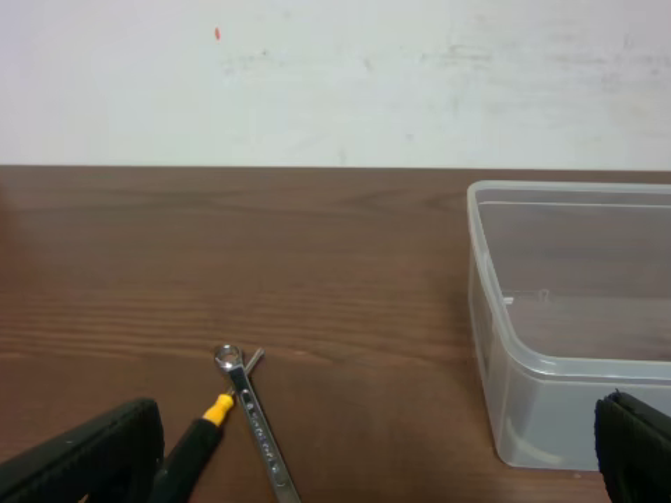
> Guess how far the spot at pixel x=119, y=97 is from the lens. Give it in mm.
about 644 mm
> Looking at this photo, what's the depth of the spot at pixel x=229, y=69? Give it in mm.
about 598 mm
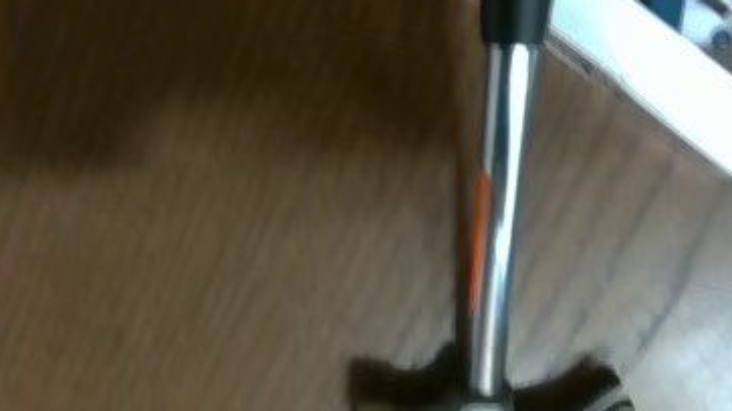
> Guess how far the spot at pixel x=293, y=23 is from the lens. Give it in mm.
about 152 mm
> Looking at this photo, what's the depth of the spot at pixel x=410, y=291? Give it in mm.
about 161 mm
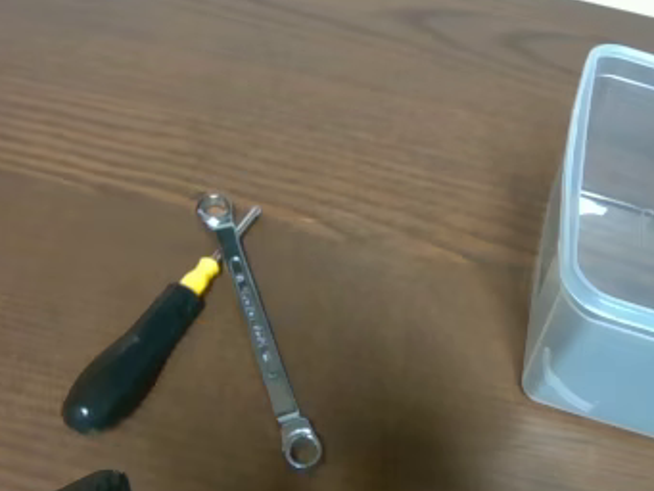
> Guess how far the spot at pixel x=229, y=194 is from the lens. Give it in mm.
about 386 mm
> Looking at this photo, what's the depth of the spot at pixel x=286, y=121? Give it in mm.
about 435 mm
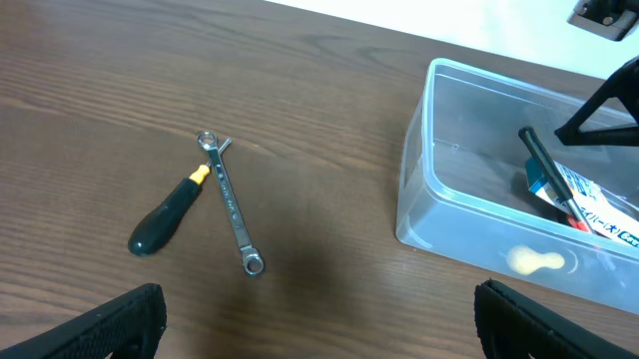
> Guess how far the spot at pixel x=428, y=74 is from the lens. Give it in mm.
about 314 mm
> Looking at this photo, what's the depth of the spot at pixel x=3, y=182? Give it in mm.
about 276 mm
